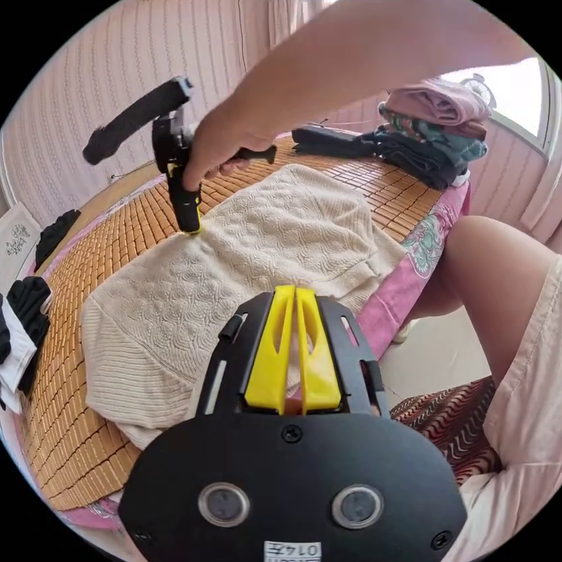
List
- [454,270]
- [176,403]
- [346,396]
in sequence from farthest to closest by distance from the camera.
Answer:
1. [454,270]
2. [176,403]
3. [346,396]

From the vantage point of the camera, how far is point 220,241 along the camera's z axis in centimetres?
26.2

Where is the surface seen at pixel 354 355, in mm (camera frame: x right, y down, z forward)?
(31, 32, 73)

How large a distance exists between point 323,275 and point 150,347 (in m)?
0.230

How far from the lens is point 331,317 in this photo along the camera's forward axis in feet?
0.305

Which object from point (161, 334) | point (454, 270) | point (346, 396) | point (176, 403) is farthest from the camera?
point (454, 270)

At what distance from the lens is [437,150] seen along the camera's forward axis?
13.25 inches

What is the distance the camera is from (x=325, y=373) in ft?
0.221

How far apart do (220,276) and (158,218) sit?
0.370m

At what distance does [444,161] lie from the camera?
1.116 ft

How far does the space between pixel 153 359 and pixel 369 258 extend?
0.299 metres

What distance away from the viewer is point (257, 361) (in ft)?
0.241

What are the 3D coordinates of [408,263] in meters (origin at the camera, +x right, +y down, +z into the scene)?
(0.195, -0.028, 0.246)

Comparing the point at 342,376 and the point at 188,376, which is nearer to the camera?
the point at 342,376

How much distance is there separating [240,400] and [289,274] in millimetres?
174

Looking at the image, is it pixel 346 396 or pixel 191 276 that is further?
pixel 191 276

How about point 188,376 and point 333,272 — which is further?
point 333,272

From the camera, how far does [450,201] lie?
0.358 metres

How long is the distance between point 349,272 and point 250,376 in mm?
191

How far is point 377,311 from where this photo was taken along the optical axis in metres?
0.213

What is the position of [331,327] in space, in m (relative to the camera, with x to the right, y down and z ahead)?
(0.024, 0.023, 0.087)

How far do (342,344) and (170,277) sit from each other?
244 millimetres

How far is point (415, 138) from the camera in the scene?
1.222 feet
